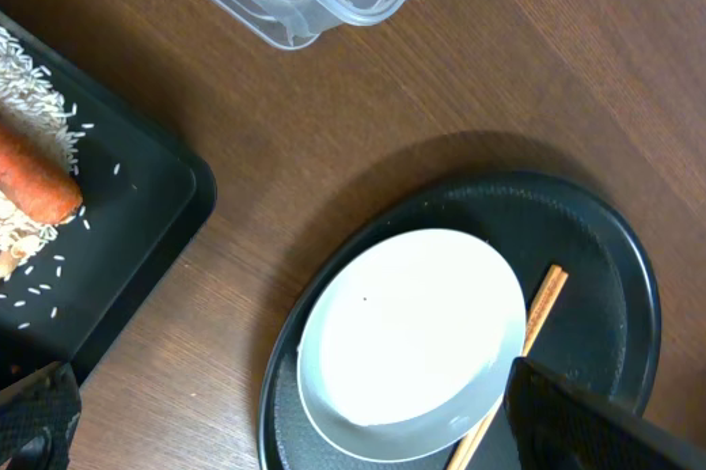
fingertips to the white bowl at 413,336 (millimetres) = 269
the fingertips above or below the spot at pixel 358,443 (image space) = above
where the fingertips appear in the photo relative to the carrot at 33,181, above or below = below
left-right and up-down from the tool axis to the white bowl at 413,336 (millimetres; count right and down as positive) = 92, 154
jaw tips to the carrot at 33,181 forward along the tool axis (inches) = 6
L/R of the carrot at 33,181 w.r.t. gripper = left
